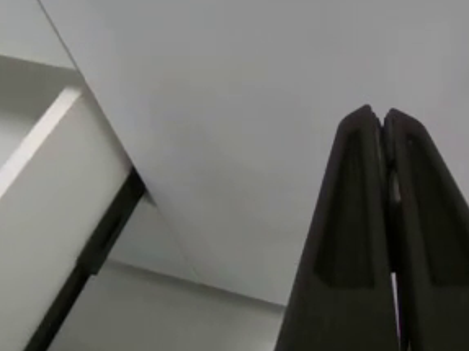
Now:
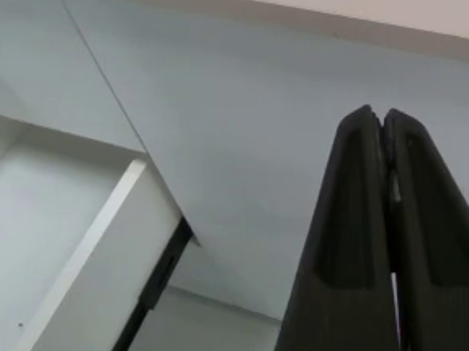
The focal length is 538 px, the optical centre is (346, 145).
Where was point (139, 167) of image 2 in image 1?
[72, 96]
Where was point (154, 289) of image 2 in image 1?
[97, 251]
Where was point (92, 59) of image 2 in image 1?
out of view
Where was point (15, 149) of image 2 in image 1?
out of view
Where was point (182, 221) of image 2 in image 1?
[132, 172]
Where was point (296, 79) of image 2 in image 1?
out of view
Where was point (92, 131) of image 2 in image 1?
[8, 45]
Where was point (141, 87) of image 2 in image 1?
out of view
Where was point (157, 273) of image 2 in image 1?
[101, 231]
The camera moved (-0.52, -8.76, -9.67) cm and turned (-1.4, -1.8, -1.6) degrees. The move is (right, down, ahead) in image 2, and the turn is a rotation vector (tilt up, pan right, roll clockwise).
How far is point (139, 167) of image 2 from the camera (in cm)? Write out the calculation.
Same point in image 1: (72, 96)
Lens distortion: small
Corrected for the turn = (72, 96) rotated by (1.4, 1.8, 1.6) degrees = (94, 76)
Shift in y = 76 - 167 = -91 px
Pixels from centre = 76 - 145 = -69 px
Depth = (focal length × move down - pixels from centre × move ahead) / shift = (538 × (-8.76) - (-69) × (-9.67)) / (-91) = (-4712.88 - 667.23) / (-91) = -5380.11 / (-91) = 59.1 cm
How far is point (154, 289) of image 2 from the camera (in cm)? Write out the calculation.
Same point in image 1: (97, 251)
Lens distortion: small
Corrected for the turn = (97, 251) rotated by (1.4, 1.8, 1.6) degrees = (116, 229)
Shift in y = 229 - 289 = -60 px
Pixels from centre = 229 - 145 = 84 px
Depth = (focal length × move down - pixels from centre × move ahead) / shift = (538 × (-8.76) - 84 × (-9.67)) / (-60) = (-4712.88 - (-812.28)) / (-60) = -3900.6 / (-60) = 65.0 cm
